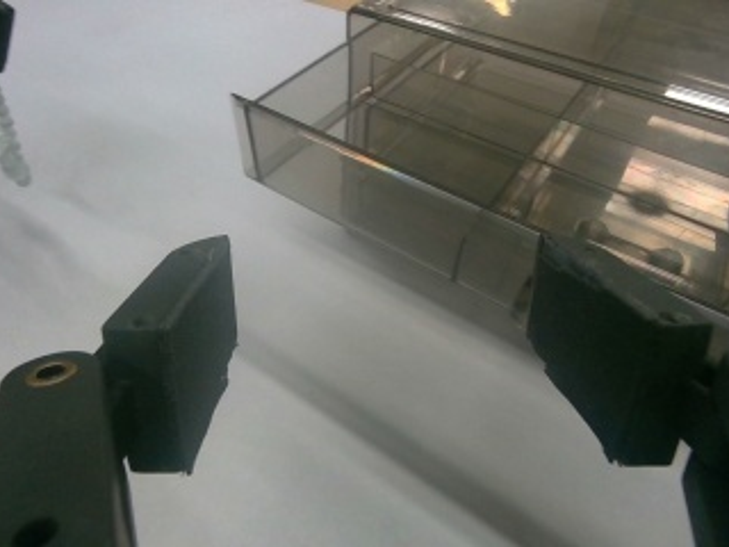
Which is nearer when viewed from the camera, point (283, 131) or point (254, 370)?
point (283, 131)

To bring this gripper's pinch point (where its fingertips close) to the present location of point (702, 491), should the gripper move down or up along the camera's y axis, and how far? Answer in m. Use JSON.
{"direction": "down", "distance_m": 0.024}

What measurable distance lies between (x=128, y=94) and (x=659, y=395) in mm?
353

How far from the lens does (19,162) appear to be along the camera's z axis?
0.638 feet

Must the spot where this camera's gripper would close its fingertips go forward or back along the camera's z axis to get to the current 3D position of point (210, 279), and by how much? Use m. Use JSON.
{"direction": "back", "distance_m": 0.028}

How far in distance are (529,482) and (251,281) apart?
13.9 cm

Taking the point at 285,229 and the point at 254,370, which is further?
the point at 285,229

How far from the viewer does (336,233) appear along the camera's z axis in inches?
9.80

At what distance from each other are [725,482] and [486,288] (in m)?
0.07

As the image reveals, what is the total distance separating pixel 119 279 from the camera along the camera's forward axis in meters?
0.22

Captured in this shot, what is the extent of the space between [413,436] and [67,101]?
0.31 meters

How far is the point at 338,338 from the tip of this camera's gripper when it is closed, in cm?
9.9

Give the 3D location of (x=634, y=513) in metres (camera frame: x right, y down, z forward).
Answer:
(0.091, 0.081, 0.169)

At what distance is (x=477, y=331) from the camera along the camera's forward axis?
215 millimetres

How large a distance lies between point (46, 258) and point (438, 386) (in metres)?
0.19

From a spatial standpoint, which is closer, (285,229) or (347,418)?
(347,418)

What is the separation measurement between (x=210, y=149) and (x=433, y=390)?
19.4 centimetres

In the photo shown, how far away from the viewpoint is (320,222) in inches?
10.01

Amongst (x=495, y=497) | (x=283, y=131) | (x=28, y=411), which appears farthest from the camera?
(x=495, y=497)

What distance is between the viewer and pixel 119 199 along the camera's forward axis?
25.8cm

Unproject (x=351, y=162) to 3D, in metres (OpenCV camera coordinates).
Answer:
(-0.003, -0.029, 0.130)

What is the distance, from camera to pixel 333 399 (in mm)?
190

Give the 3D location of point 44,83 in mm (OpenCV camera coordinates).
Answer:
(-222, -132, 333)

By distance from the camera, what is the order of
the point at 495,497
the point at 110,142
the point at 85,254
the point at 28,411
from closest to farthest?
1. the point at 28,411
2. the point at 495,497
3. the point at 85,254
4. the point at 110,142

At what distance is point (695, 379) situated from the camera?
74 millimetres

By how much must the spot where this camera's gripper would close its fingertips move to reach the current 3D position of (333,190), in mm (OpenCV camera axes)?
(-14, -31, 31)

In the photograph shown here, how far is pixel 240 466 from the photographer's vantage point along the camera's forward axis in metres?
0.17
